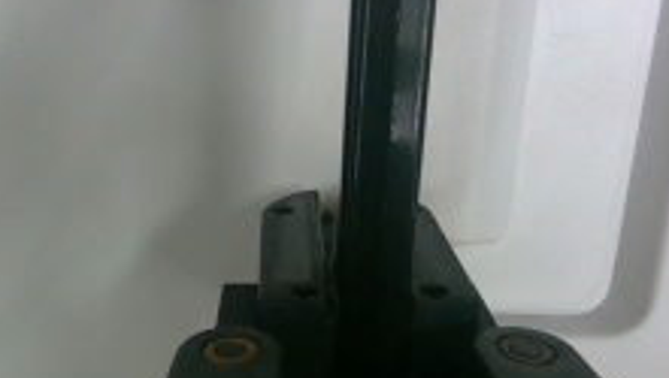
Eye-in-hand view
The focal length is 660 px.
point (591, 316) depth estimate ... 0.17 m
Euclidean distance point (210, 7) to point (131, 246) ... 0.06 m
point (249, 16) depth value ... 0.14 m
point (313, 98)–point (591, 316) distance ... 0.09 m
point (313, 98) depth (from camera) ... 0.14 m
distance from camera to point (131, 246) ... 0.16 m
viewer distance to point (210, 7) ... 0.14 m
